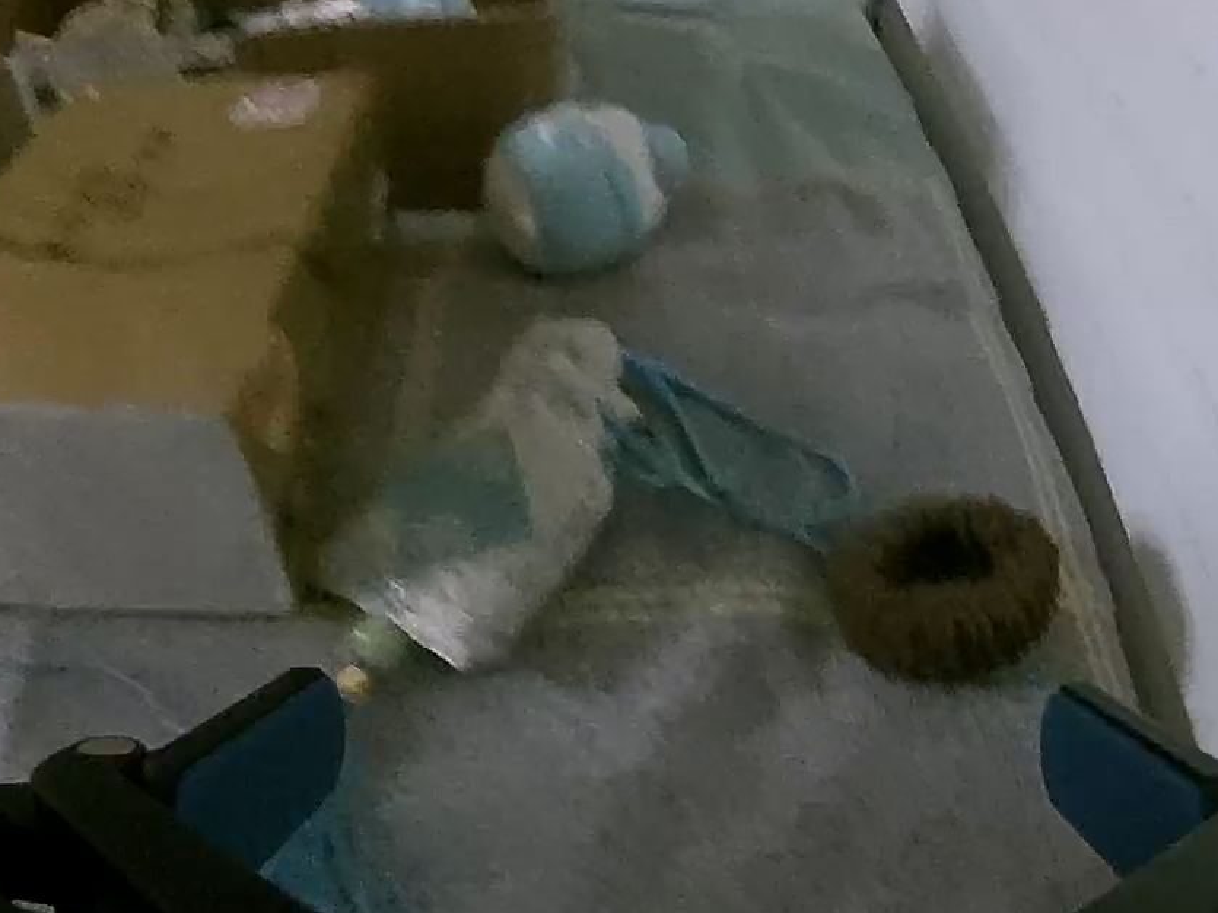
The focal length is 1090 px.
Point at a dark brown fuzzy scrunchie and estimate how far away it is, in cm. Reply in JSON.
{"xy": [940, 589], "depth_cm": 20.3}
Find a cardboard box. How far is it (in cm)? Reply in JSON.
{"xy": [105, 398], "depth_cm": 16.7}
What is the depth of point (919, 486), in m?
0.24
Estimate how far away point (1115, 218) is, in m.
0.25
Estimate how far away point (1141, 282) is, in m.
0.24
